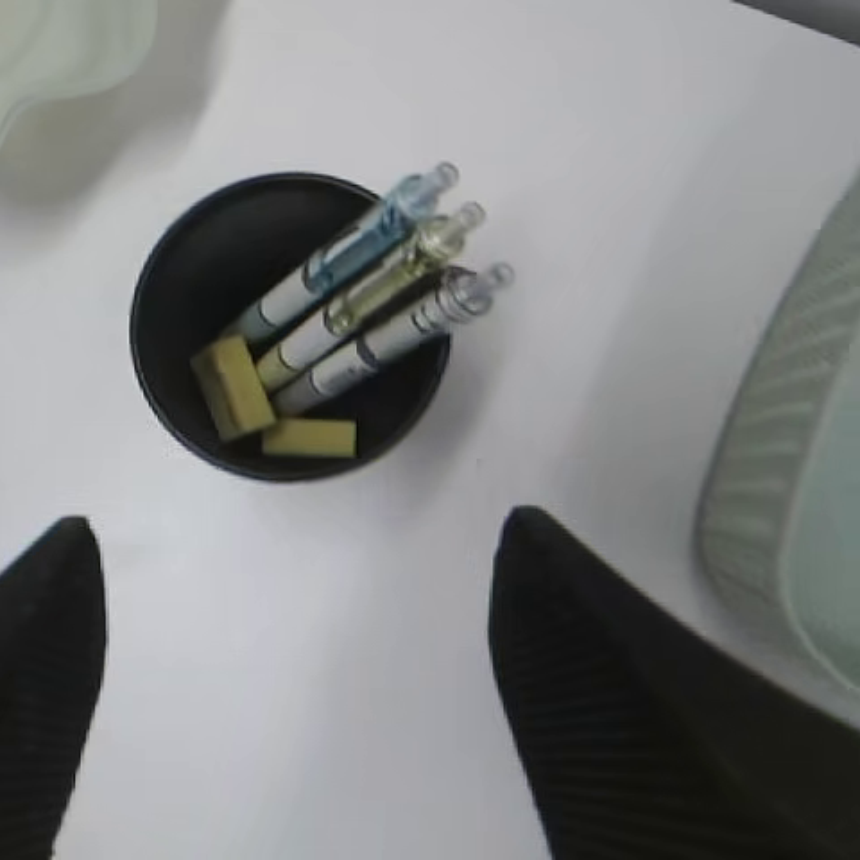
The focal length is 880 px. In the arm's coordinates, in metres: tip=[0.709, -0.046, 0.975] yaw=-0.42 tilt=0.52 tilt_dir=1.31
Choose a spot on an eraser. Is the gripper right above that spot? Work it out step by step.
Eraser: at (294, 438)
Spot straight below the gripper: (338, 516)
Error right in the image ~ -0.013 m
Error up in the image ~ 0.027 m
Image right, in the arm's axes = (cos(yaw), sin(yaw)) = (cos(-0.42), sin(-0.42)) = (0.913, -0.408)
Image up, in the arm's axes = (-sin(yaw), cos(yaw)) = (0.408, 0.913)
Move = error right * image right + error up * image up = -0.013 * (0.913, -0.408) + 0.027 * (0.408, 0.913) = (-0.001, 0.030) m
Target = tip + move = (0.709, -0.046) + (-0.001, 0.030) = (0.708, -0.016) m
Distance to move = sqrt((-0.001)**2 + 0.030**2) = 0.030 m
Lined up (within 0.02 m)? 0.030 >= 0.02, so no
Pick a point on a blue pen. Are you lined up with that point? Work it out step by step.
Blue pen: at (389, 223)
Spot straight below the gripper: (338, 516)
Error right in the image ~ 0.016 m
Error up in the image ~ 0.077 m
Image right, in the arm's axes = (cos(yaw), sin(yaw)) = (cos(-0.42), sin(-0.42)) = (0.913, -0.408)
Image up, in the arm's axes = (-sin(yaw), cos(yaw)) = (0.408, 0.913)
Move = error right * image right + error up * image up = 0.016 * (0.913, -0.408) + 0.077 * (0.408, 0.913) = (0.046, 0.064) m
Target = tip + move = (0.709, -0.046) + (0.046, 0.064) = (0.755, 0.018) m
Distance to move = sqrt(0.046**2 + 0.064**2) = 0.079 m
Lined up (within 0.02 m)? 0.079 >= 0.02, so no
